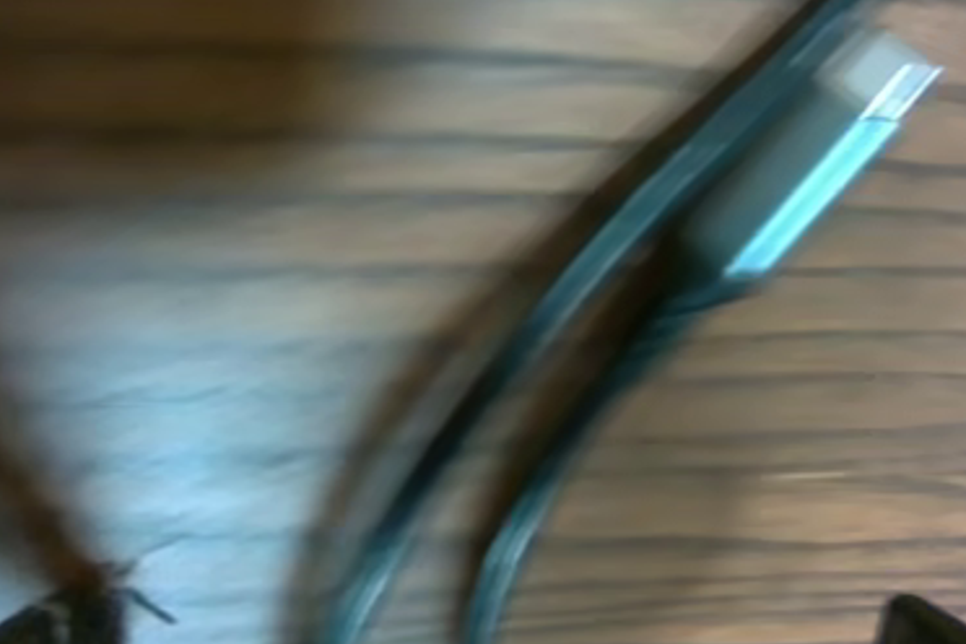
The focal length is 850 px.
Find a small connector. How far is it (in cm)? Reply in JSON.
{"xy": [790, 177], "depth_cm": 8.8}
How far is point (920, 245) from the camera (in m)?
0.108
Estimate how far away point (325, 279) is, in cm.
8.7
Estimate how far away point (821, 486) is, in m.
0.125
